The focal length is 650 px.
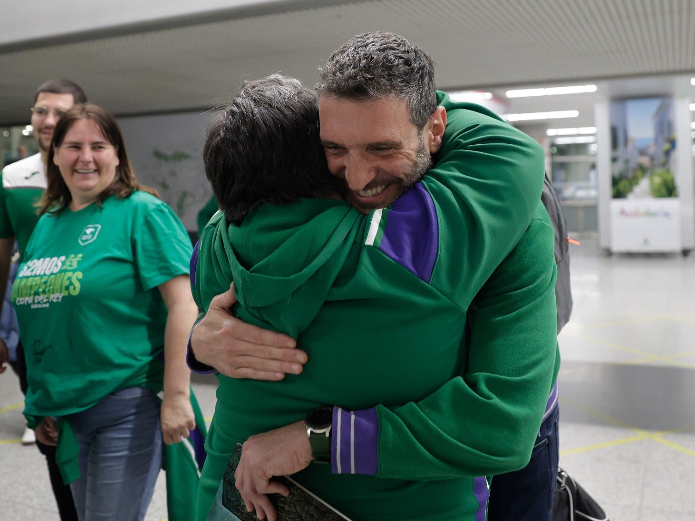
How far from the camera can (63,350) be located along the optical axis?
2.14 meters

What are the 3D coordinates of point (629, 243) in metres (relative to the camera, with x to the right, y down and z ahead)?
(6.44, -0.39, 14.99)

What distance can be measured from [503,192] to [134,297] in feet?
4.91

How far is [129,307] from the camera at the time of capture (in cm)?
221

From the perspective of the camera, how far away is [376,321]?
110 centimetres

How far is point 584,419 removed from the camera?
475 cm

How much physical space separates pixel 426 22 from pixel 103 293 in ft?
12.1

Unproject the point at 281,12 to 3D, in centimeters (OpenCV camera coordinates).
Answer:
(-47, -178, 468)

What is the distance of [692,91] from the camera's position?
14.9 m

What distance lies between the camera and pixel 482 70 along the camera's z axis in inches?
261

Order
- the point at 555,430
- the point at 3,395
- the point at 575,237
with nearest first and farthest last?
1. the point at 555,430
2. the point at 3,395
3. the point at 575,237

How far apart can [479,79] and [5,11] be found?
4.60 m

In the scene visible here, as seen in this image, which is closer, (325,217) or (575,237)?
(325,217)

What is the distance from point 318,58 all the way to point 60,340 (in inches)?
190

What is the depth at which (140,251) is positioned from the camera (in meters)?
2.23

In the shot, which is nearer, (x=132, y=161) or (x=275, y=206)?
(x=275, y=206)

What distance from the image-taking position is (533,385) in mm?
1113

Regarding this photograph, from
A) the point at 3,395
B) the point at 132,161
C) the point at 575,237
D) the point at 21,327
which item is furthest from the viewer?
the point at 575,237

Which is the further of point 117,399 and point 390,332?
point 117,399

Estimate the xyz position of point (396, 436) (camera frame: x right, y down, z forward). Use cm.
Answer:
(8, 29, 106)

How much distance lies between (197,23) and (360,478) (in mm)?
4542

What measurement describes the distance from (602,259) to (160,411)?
1416 cm

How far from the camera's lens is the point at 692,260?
14.1 meters
